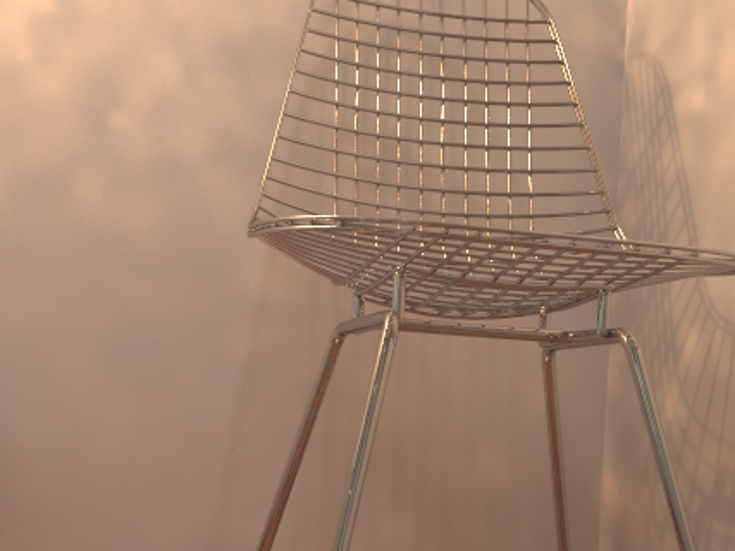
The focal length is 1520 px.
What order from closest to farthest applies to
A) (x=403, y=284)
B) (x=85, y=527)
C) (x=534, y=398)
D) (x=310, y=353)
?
(x=403, y=284)
(x=85, y=527)
(x=310, y=353)
(x=534, y=398)

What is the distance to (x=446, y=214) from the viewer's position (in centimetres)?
197

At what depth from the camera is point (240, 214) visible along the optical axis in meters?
2.01

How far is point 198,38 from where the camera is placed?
200cm

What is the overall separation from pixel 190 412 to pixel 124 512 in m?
0.15

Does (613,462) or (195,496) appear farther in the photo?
(613,462)

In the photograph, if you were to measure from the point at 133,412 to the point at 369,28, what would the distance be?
61 centimetres

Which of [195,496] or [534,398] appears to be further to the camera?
[534,398]

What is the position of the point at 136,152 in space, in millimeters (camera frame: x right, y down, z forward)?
(-290, -152, 1956)

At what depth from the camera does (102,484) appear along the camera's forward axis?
6.24 ft

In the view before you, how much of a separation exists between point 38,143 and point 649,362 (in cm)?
87

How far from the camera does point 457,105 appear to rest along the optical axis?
2148mm

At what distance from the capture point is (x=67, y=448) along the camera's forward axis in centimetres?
189

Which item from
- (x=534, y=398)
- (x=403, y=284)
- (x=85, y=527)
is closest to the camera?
(x=403, y=284)

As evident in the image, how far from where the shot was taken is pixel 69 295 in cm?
191

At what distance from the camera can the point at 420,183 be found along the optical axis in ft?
6.50

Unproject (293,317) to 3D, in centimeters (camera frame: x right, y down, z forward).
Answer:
(-10, 6, 202)

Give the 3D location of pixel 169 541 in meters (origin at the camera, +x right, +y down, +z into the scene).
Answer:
(-0.25, 0.34, 1.93)

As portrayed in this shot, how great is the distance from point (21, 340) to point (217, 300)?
0.26 m

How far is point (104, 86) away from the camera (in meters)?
1.95

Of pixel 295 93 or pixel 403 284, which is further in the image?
pixel 295 93

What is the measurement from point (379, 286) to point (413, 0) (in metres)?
0.53

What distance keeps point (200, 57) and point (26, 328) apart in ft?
1.36
